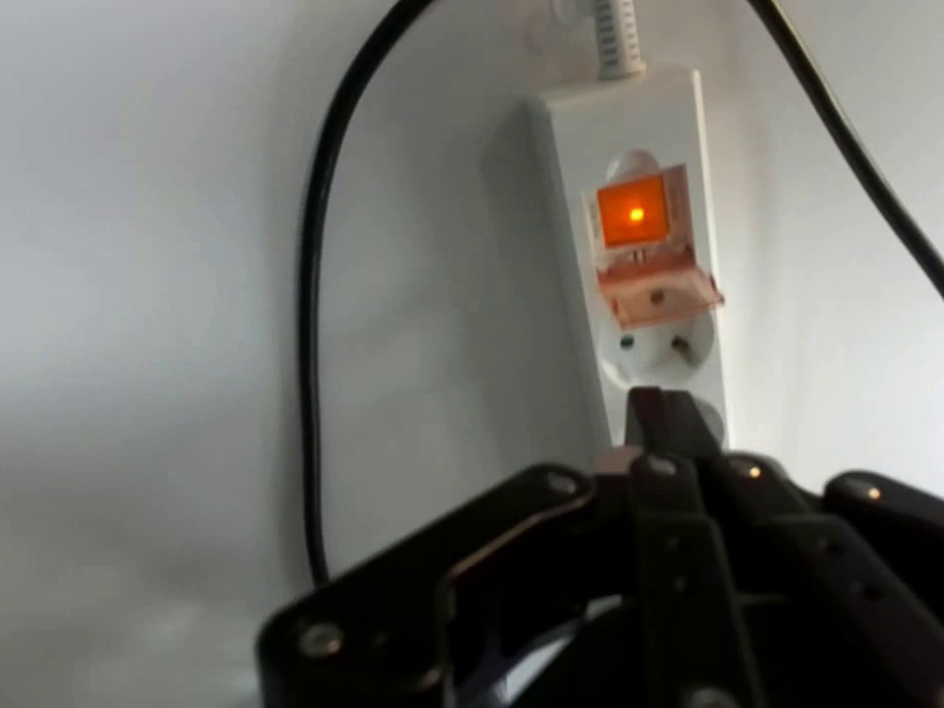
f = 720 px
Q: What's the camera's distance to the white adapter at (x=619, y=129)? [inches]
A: I'd estimate 8 inches.
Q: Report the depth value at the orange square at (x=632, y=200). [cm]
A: It's about 22 centimetres away.
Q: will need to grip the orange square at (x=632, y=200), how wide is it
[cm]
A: 2 centimetres
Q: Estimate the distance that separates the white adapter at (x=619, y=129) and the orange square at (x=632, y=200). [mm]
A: Around 22 millimetres, point to point.
